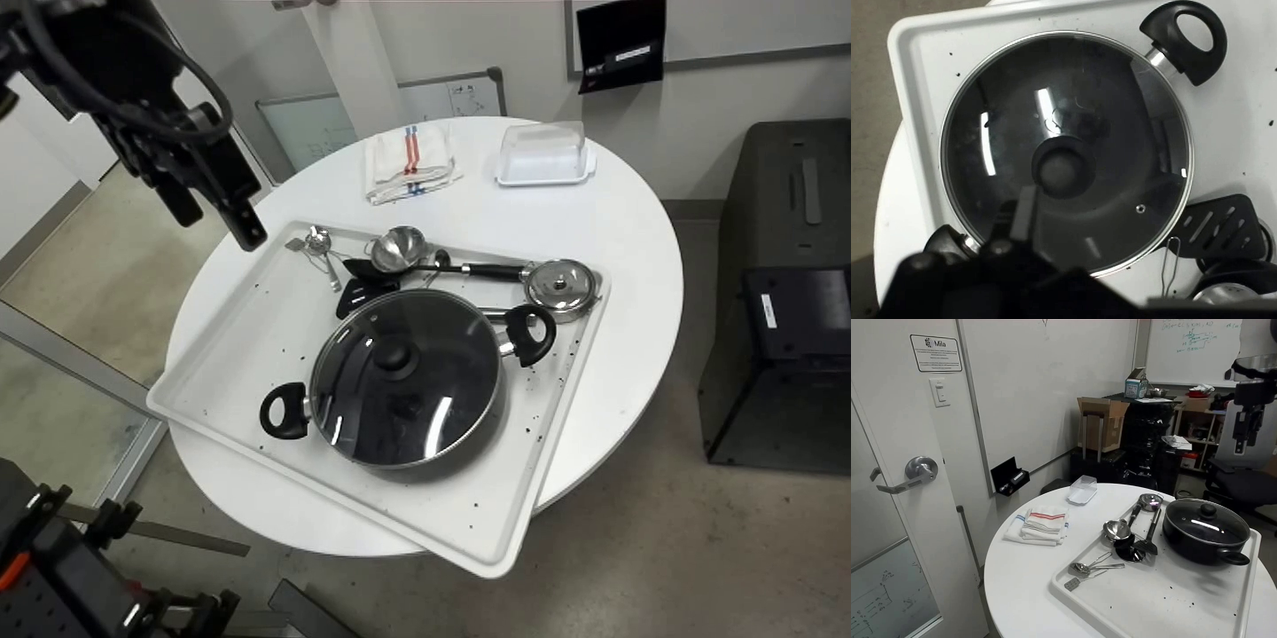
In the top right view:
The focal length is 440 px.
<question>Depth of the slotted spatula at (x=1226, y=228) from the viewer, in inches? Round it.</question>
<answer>19in or so.</answer>
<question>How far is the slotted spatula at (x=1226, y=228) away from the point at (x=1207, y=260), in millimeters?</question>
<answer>I get 53mm.</answer>
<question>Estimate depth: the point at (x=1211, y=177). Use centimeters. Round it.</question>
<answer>Somewhere near 53cm.</answer>
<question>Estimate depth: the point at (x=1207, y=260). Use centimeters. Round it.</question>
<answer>Roughly 52cm from the viewpoint.</answer>
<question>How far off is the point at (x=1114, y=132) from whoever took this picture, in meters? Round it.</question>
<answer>0.51m or so.</answer>
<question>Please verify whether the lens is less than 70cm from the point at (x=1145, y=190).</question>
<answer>yes</answer>
